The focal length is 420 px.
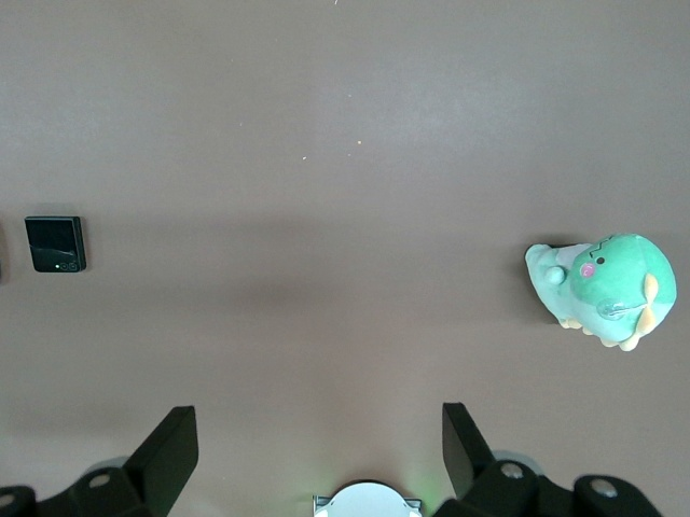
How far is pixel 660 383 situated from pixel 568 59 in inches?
20.59

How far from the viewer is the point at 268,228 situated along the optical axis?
0.616 metres

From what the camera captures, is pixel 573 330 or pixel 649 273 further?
pixel 573 330

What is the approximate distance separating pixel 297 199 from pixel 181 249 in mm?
192

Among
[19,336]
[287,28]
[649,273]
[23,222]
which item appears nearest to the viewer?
[649,273]

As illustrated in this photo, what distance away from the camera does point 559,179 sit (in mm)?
591

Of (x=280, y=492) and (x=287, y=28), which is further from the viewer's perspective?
(x=280, y=492)

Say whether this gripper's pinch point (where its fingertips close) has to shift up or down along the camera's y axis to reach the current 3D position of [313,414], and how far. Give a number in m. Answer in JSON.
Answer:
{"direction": "down", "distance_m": 0.195}

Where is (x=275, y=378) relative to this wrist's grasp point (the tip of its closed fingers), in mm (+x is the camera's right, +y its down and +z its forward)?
(-106, 132, 511)

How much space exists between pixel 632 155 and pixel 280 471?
0.740 m

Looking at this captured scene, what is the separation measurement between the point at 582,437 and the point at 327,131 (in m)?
0.645

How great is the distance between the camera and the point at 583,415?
26.78 inches

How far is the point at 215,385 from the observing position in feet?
2.232

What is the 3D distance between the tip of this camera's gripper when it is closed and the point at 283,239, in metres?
0.473

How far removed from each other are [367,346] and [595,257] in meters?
0.342

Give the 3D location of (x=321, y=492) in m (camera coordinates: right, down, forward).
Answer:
(-0.045, 0.409, 0.727)

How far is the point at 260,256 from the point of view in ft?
2.057

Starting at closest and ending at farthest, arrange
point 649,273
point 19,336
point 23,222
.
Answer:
point 649,273, point 23,222, point 19,336

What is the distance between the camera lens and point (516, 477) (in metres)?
0.100

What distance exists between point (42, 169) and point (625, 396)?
96.6 centimetres

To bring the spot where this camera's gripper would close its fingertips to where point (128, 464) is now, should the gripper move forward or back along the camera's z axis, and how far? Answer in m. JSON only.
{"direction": "back", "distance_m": 0.051}

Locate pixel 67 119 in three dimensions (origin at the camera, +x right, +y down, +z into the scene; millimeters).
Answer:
(-397, -200, 584)

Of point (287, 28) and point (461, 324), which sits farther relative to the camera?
point (461, 324)

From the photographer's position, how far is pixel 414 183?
0.597m

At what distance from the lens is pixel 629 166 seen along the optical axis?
23.01 inches

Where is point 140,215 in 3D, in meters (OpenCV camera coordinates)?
(-0.307, -0.066, 0.616)

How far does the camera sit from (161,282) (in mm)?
640
